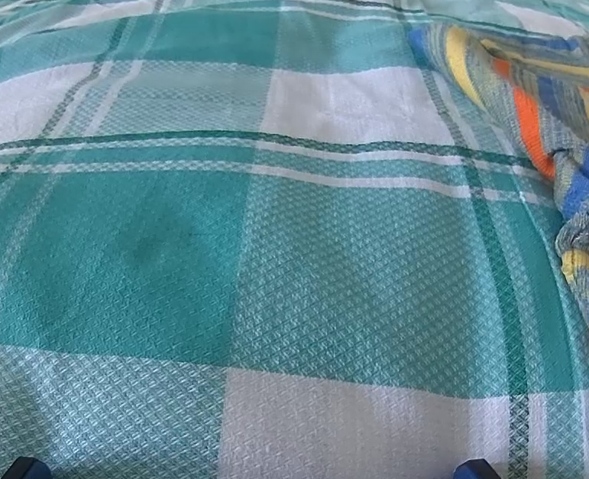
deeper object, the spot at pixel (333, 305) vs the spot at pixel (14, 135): spot at pixel (14, 135)
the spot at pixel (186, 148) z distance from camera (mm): 166
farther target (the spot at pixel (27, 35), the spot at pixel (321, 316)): spot at pixel (27, 35)
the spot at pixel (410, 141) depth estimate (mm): 177
